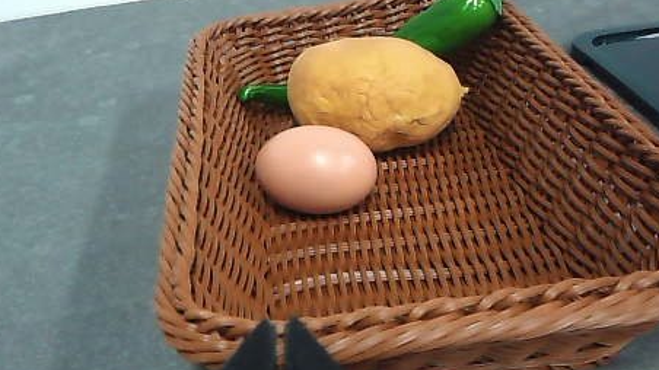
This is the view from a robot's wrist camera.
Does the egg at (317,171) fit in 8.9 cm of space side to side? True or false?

True.

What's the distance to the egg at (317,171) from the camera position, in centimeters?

30.7 cm.

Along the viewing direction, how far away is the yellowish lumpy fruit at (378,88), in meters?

Looks like 0.334 m.

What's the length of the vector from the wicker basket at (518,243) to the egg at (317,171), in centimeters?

Around 9.5 cm.

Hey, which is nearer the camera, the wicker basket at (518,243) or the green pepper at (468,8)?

Looks like the wicker basket.

